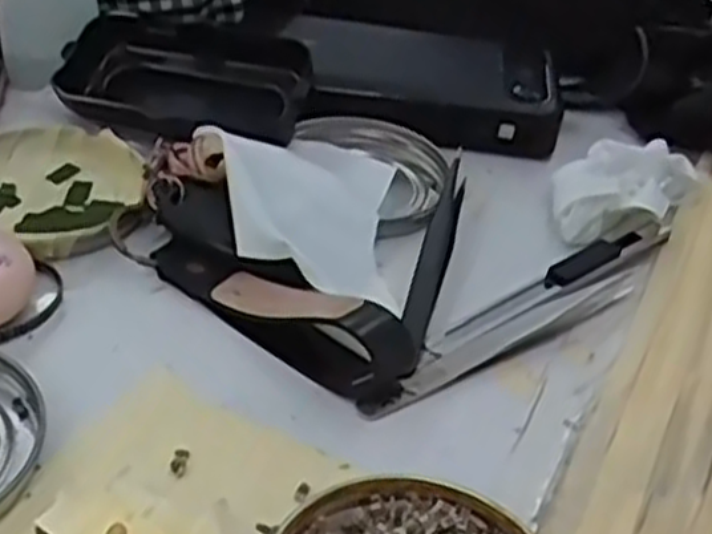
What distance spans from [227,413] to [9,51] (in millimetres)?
230

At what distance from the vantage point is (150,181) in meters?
0.368

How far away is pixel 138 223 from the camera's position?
378 mm

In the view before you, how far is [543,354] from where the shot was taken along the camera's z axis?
0.346m

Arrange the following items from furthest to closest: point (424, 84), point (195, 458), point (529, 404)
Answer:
1. point (424, 84)
2. point (529, 404)
3. point (195, 458)

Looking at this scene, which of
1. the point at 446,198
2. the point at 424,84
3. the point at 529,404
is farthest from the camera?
the point at 424,84

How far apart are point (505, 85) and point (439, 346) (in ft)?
0.535

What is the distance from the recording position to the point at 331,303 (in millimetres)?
331

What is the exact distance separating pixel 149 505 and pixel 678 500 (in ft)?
0.518

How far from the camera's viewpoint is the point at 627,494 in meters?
0.296

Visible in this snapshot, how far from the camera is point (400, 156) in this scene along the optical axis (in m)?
0.441

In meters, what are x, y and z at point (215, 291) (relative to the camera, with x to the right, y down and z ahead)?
(-0.049, 0.009, 0.348)

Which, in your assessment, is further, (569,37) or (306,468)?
(569,37)

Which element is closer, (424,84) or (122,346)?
(122,346)

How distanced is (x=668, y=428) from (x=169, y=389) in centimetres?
16.0

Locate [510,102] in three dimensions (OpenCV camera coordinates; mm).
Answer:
(70, -74, 447)

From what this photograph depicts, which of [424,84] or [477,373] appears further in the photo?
[424,84]

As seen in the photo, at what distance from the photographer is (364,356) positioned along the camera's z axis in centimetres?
31.8

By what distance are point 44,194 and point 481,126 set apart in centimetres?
19.3

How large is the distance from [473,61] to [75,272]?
0.220 m

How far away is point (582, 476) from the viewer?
0.991ft

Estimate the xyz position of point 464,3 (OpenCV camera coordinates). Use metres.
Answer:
(0.059, -0.145, 0.545)

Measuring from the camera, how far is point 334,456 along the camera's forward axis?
30.2 centimetres
